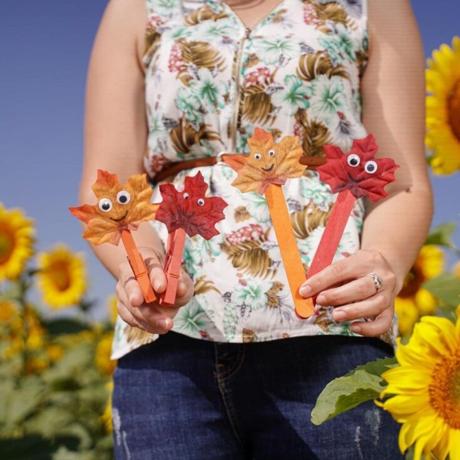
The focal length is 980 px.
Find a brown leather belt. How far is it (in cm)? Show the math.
Location: (214, 160)
Endpoints: (149, 179), (325, 159)
Size in the image = sqrt((325 - 149)^2 + (179 - 159)^2) = 177 px
Real size ≈ 24.7 cm
Distance from the camera = focal length * real size / size in the image = 980 * 24.7 / 177 = 136.8 cm
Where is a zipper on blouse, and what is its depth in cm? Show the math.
Location: (238, 89)
Endpoints: (231, 151), (246, 27)
Size in the image = sqrt((246 - 231)^2 + (151 - 27)^2) = 125 px
Real size ≈ 17.1 cm
Distance from the camera = focal length * real size / size in the image = 980 * 17.1 / 125 = 134.1 cm
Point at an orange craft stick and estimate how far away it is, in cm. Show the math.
Location: (288, 248)
Endpoints: (271, 184), (305, 316)
Size in the image = sqrt((305 - 271)^2 + (316 - 184)^2) = 136 px
Real size ≈ 14.2 cm
Distance from the camera = focal length * real size / size in the image = 980 * 14.2 / 136 = 102.3 cm
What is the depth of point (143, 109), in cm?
144.7
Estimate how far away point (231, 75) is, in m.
1.344
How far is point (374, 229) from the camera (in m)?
1.265
